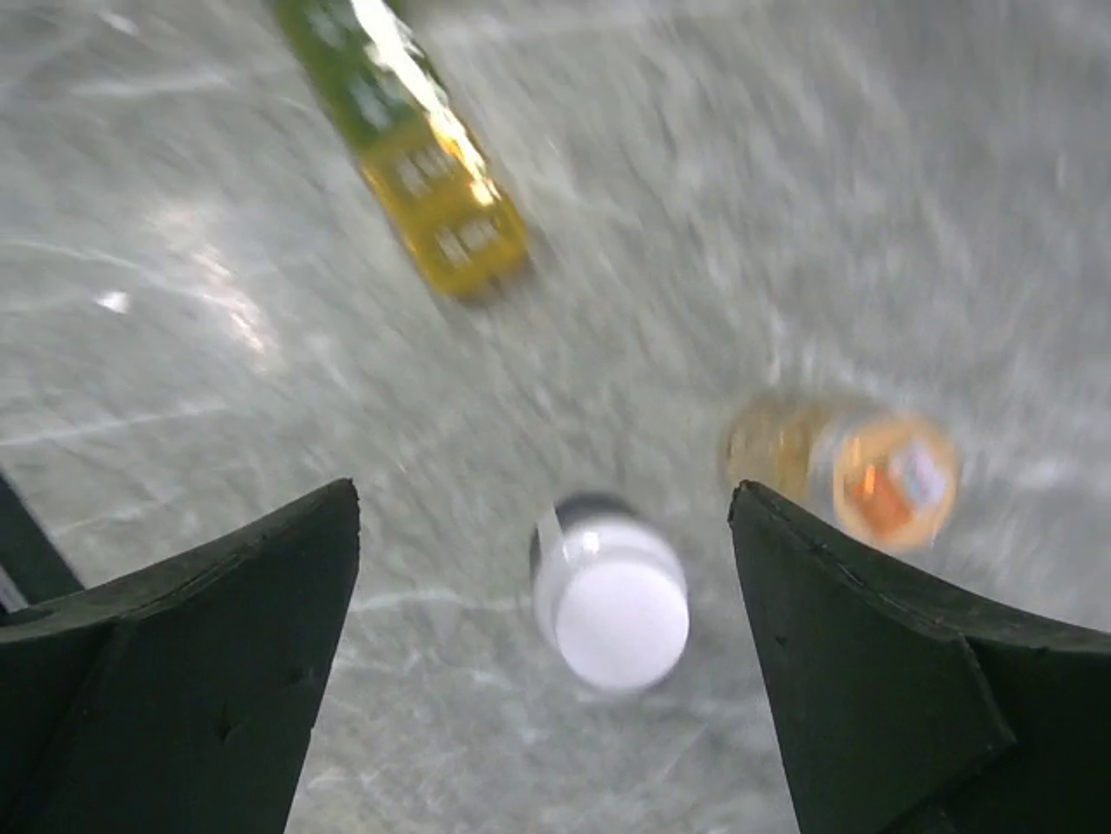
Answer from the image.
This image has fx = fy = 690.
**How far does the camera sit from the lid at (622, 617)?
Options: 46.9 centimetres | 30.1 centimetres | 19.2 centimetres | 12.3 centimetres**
19.2 centimetres

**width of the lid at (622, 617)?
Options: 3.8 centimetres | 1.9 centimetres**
3.8 centimetres

